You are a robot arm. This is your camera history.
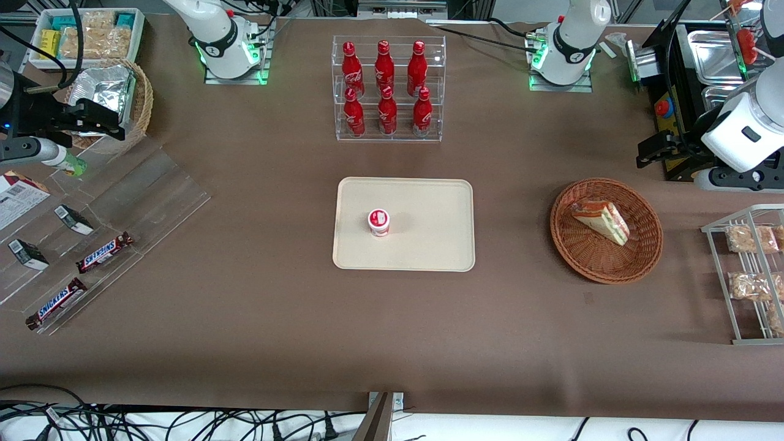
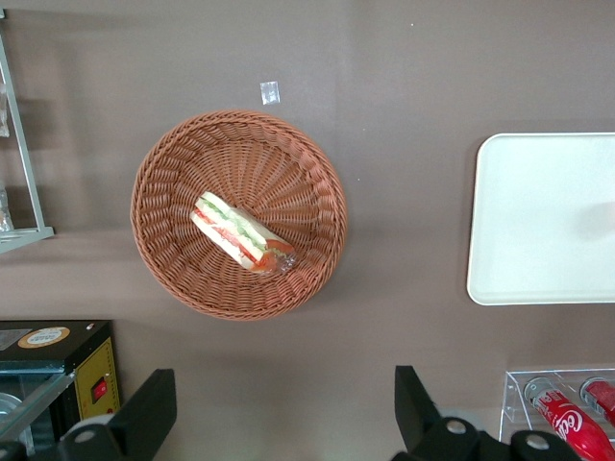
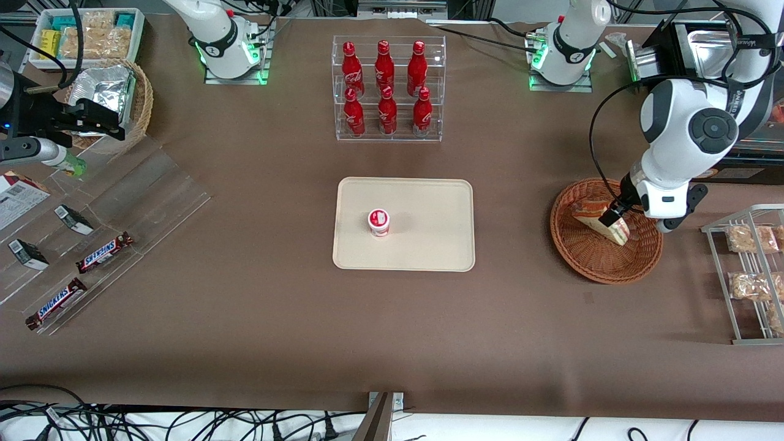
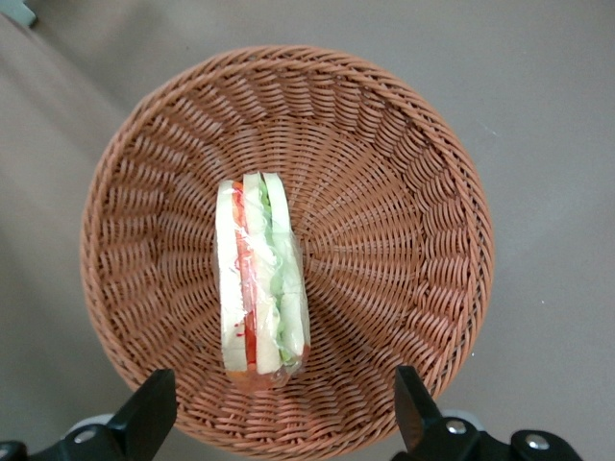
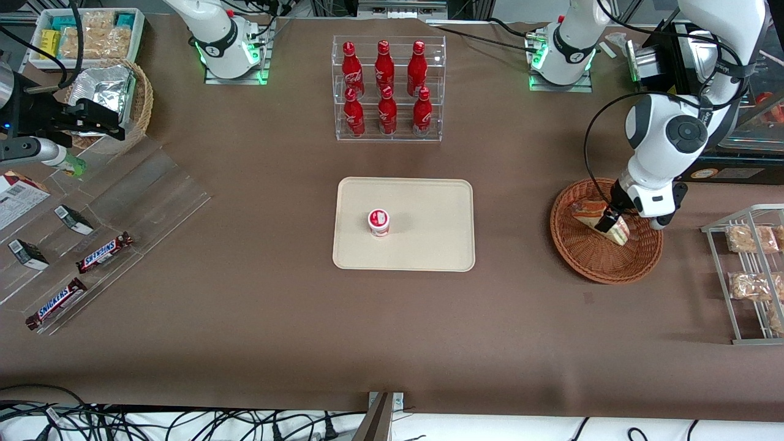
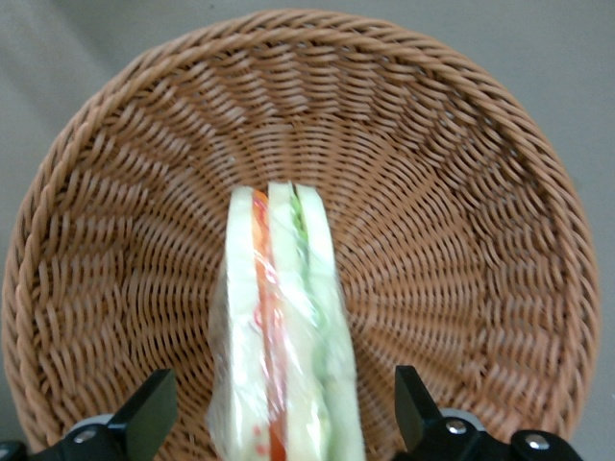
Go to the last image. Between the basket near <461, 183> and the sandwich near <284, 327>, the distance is 5.7 inches.
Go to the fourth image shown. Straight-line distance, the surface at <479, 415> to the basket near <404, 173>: 8.5 inches.
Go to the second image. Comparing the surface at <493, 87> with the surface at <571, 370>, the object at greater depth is the surface at <571, 370>.
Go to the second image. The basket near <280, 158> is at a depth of 21.1 inches.
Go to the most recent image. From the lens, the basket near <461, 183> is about 8.8 inches away.
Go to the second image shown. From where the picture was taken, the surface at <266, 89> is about 20.8 inches away.
